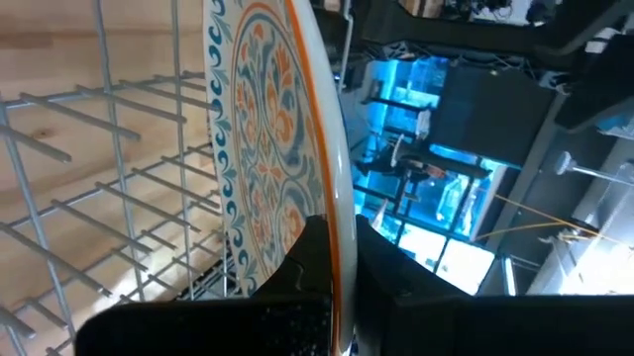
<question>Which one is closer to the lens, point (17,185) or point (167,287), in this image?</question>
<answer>Point (17,185).</answer>
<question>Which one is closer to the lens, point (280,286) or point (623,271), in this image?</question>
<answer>Point (280,286).</answer>
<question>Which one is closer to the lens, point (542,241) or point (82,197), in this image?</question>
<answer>Point (82,197).</answer>
